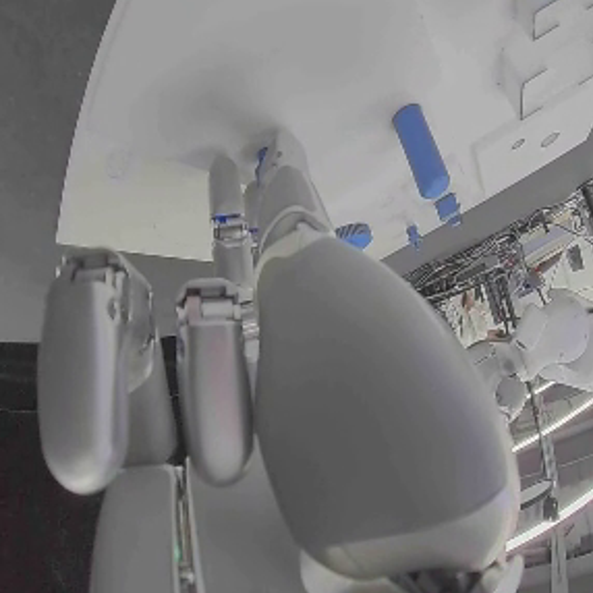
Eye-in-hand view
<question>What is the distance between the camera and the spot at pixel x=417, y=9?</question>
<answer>~7.7 cm.</answer>
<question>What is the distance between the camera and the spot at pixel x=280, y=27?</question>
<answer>~7.9 cm.</answer>
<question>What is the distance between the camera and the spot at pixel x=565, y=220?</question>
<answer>~58.5 cm.</answer>
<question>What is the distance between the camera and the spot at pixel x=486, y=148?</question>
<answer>~18.1 cm.</answer>
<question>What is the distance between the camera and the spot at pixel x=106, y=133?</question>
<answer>~9.5 cm.</answer>
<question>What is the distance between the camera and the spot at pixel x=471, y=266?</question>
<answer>~66.0 cm.</answer>
